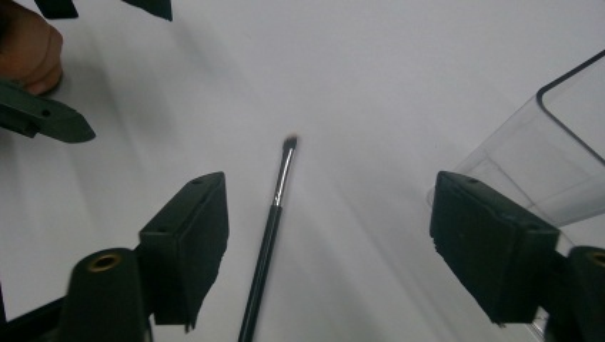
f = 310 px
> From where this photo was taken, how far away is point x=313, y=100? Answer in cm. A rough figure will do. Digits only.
23
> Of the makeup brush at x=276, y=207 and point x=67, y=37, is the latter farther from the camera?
yes
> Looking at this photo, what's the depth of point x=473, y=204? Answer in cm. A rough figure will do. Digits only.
8
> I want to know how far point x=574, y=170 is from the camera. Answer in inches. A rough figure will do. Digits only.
4
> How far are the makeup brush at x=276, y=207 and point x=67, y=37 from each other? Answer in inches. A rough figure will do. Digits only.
9
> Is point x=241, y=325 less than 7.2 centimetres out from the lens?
no
